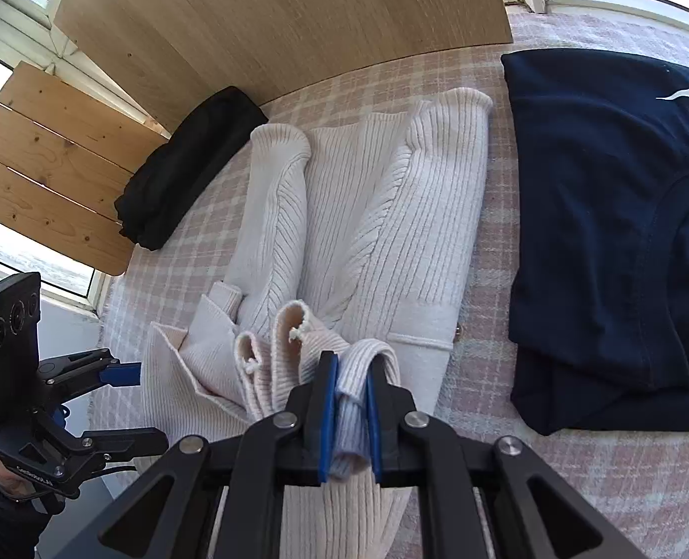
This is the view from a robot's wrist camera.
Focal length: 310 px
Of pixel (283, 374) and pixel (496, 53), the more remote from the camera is pixel (496, 53).
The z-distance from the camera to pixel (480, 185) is 6.3 inches.
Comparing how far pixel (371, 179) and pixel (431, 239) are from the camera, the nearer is pixel (431, 239).
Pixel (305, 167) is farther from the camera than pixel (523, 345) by 5.5 inches.
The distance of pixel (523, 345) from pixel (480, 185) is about 3.7 inches.
